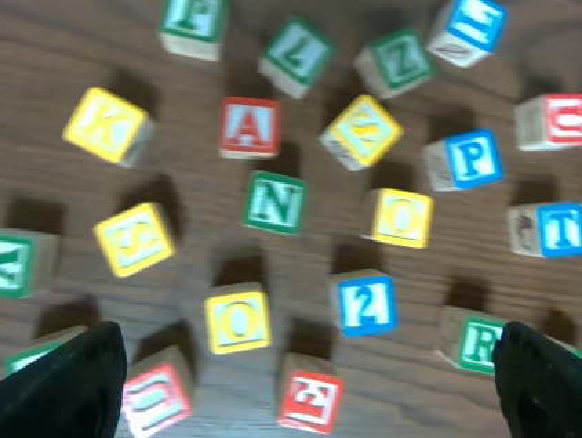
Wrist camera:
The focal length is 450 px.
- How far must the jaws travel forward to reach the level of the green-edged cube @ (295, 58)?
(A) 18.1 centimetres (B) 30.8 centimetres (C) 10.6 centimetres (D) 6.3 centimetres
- A
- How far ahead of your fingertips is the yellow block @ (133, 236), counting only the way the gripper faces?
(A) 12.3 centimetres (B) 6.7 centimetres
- A
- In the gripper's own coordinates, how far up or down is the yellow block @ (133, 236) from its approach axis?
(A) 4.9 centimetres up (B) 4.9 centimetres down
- B
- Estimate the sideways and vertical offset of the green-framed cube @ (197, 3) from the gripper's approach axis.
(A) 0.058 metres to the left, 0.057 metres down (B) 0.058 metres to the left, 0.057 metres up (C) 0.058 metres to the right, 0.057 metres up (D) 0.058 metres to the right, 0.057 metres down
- B
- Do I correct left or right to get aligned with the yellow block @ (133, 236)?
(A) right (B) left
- B
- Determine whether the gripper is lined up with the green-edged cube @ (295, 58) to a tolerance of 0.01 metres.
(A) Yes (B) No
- B
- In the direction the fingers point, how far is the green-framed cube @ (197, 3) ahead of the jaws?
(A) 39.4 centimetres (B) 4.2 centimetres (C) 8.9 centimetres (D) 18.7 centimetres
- D
